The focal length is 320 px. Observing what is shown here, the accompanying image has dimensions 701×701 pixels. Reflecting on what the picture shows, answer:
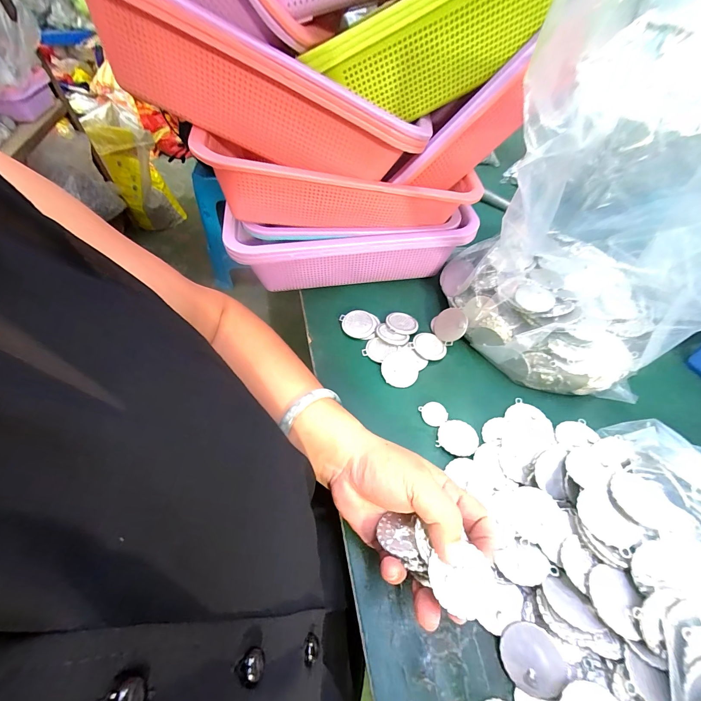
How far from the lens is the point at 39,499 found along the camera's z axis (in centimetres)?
10.1

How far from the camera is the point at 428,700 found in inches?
8.07

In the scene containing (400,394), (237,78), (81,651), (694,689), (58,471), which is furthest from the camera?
(400,394)

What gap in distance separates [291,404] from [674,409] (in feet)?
1.320

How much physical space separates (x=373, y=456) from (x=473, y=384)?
0.602 feet

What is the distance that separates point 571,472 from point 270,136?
1.238ft

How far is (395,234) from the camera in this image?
0.362 metres

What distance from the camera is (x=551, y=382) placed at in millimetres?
331

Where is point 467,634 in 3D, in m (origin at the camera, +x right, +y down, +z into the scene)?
(0.083, 0.201, 0.224)

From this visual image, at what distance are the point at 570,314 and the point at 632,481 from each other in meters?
0.152

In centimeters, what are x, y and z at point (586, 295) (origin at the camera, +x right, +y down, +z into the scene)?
(25.9, -6.0, 34.5)

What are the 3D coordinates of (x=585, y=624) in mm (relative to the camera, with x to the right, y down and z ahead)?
(148, 172, 199)

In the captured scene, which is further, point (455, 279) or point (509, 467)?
point (455, 279)

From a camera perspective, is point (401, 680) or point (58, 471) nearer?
point (58, 471)

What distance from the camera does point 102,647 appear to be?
0.289ft

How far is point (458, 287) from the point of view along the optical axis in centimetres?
39.4

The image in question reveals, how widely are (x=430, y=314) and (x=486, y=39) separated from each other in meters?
0.308

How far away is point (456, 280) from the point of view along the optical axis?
0.401 metres

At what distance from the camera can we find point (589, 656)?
0.204 meters

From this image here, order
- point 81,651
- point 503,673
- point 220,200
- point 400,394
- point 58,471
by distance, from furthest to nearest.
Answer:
point 220,200
point 400,394
point 503,673
point 58,471
point 81,651

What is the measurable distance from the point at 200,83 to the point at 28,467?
298mm

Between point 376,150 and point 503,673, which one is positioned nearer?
point 503,673

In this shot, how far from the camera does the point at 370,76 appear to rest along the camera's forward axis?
26.0cm
